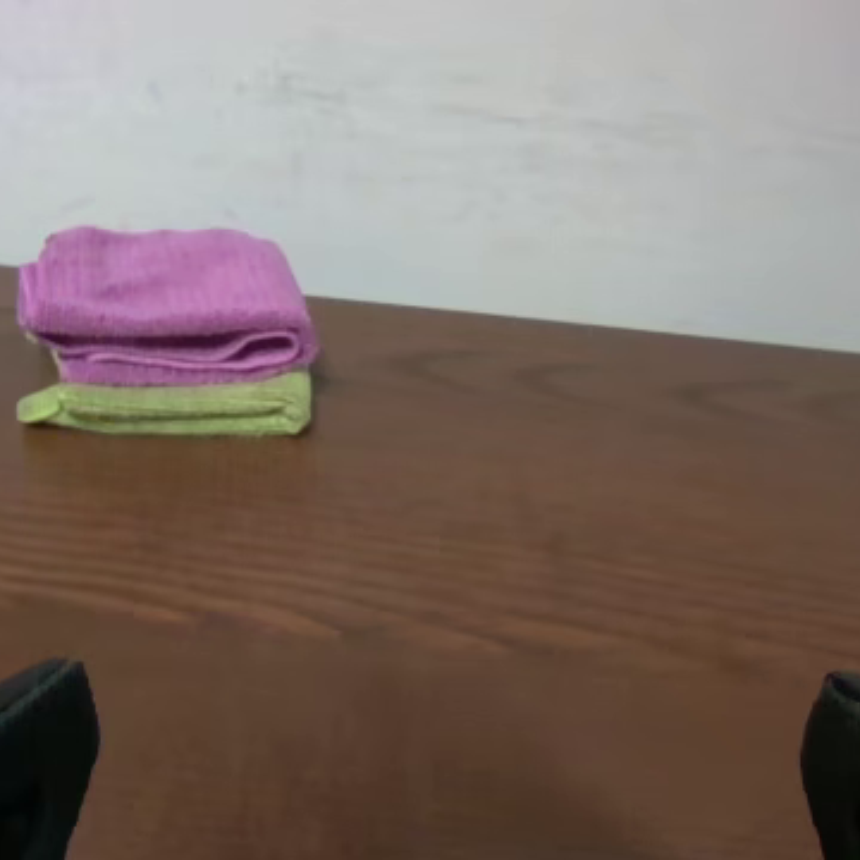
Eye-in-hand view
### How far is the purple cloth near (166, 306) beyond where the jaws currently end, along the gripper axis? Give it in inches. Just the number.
13.6

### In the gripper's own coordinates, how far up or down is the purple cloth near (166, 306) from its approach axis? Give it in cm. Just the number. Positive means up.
-5.5

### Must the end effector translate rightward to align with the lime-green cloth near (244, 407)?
No

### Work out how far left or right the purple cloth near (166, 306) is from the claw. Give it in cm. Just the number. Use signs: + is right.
-15.6

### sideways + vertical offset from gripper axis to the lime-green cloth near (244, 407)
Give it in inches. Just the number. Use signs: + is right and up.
[-4.5, -4.3]

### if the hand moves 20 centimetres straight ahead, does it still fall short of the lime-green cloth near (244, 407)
Yes

